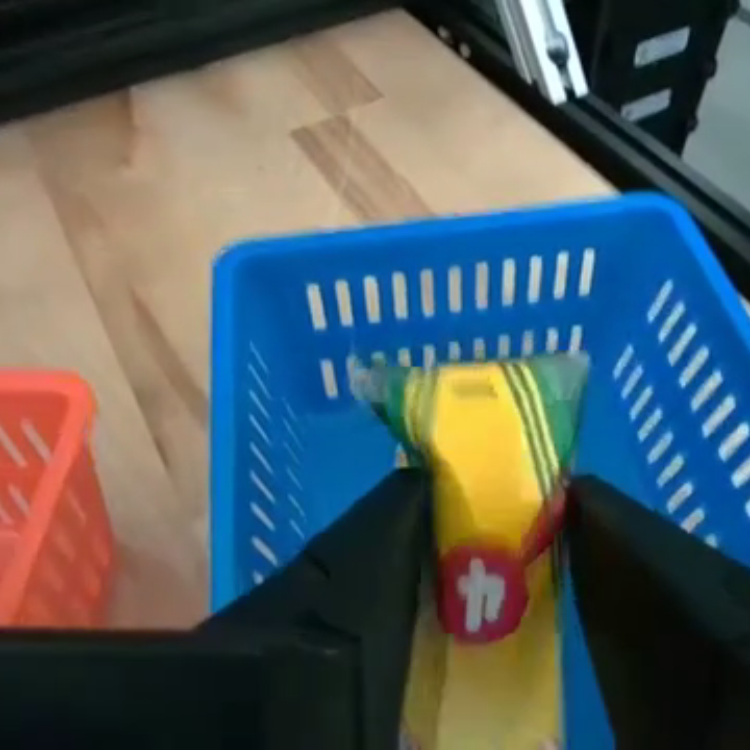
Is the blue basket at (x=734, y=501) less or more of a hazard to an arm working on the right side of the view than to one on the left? more
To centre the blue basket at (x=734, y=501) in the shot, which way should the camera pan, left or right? right
